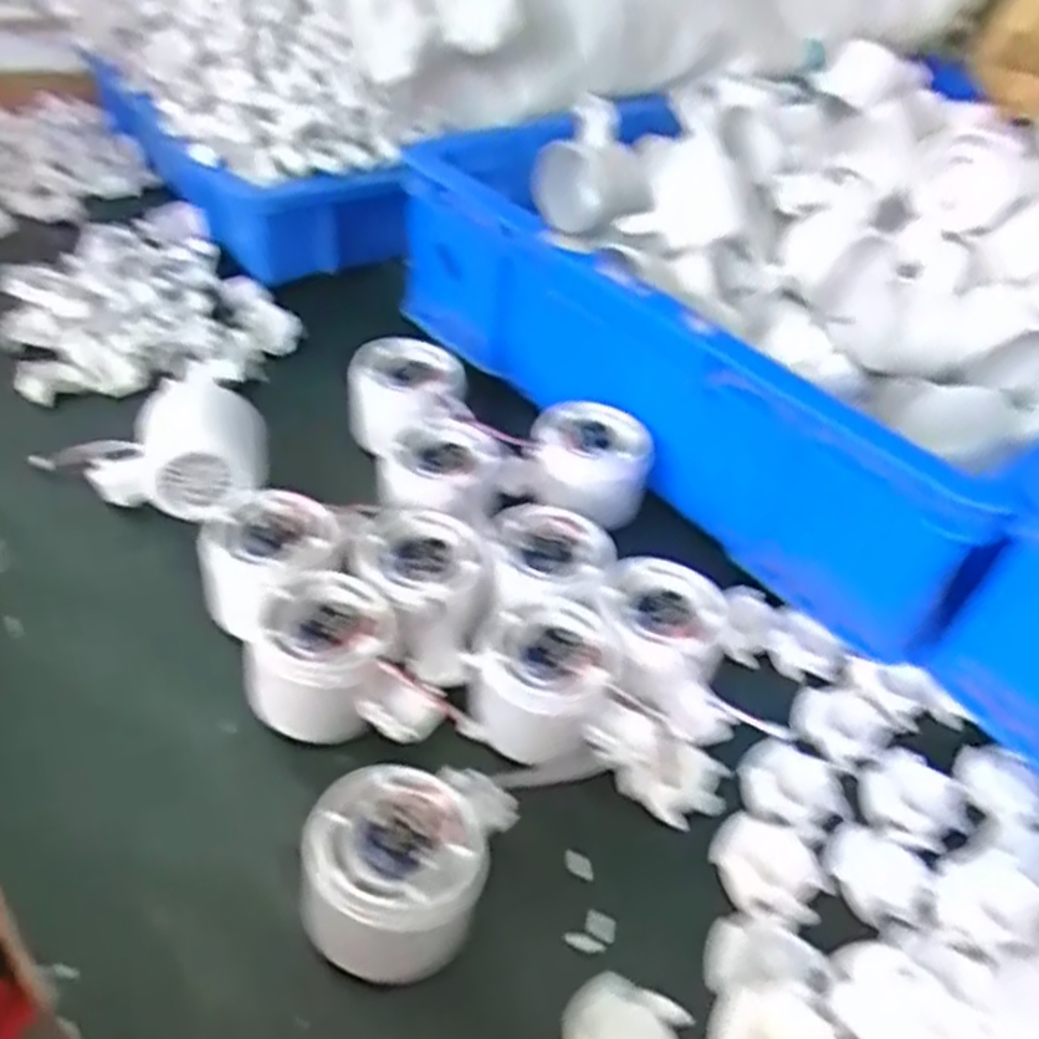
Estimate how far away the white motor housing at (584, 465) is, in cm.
54.2
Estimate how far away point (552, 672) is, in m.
0.394
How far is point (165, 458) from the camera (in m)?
0.484
